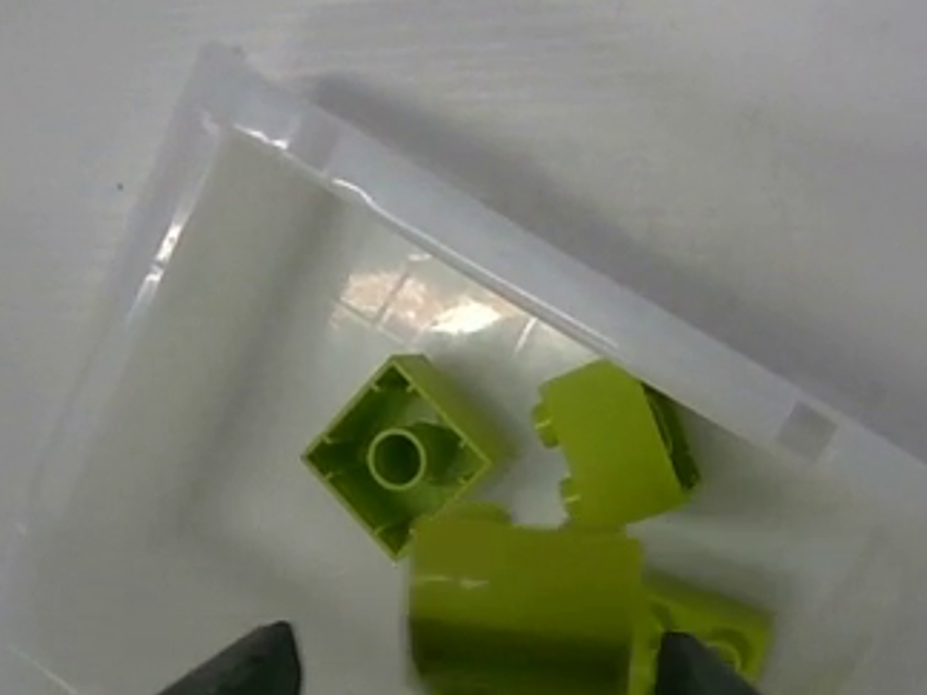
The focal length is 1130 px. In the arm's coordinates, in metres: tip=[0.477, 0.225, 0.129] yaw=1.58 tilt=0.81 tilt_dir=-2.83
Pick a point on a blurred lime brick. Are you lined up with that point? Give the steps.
Blurred lime brick: at (533, 642)
Going straight down, the gripper lands at: (520, 624)
Offset right in the image ≈ 0.002 m
Offset up in the image ≈ -0.003 m
Image right, in the arm's axes = (cos(yaw), sin(yaw)) = (cos(1.58), sin(1.58)) = (-0.009, 1.000)
Image up, in the arm's axes = (-sin(yaw), cos(yaw)) = (-1.000, -0.009)
Move = offset right × image right + offset up × image up = 0.002 × (-0.009, 1.000) + (-0.003) × (-1.000, -0.009) = (0.003, 0.002) m
Goal = tip + move = (0.477, 0.225) + (0.003, 0.002) = (0.480, 0.227) m
Length of the move = √(0.003² + 0.002²) = 0.004 m
Lined up (within 0.02 m)? 0.004 < 0.02, so yes
